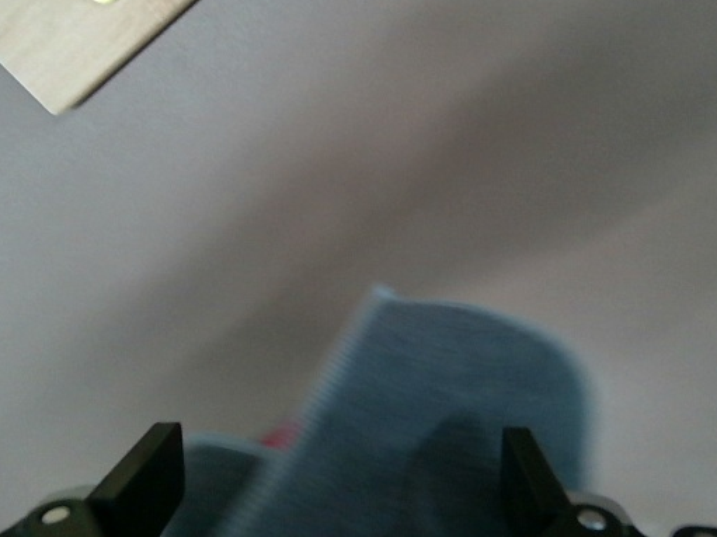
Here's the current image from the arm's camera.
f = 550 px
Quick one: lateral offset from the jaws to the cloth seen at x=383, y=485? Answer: 0.011 meters right
